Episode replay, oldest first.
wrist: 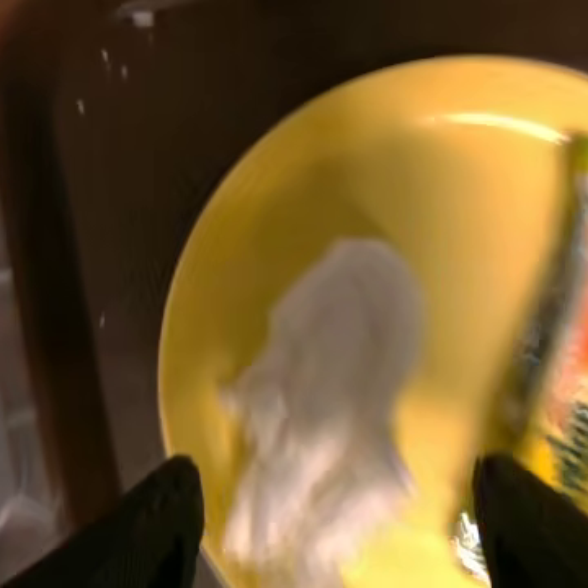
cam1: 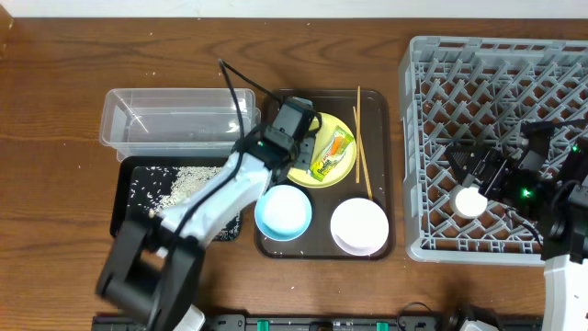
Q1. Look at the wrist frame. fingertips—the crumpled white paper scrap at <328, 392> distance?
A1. 5.2 cm

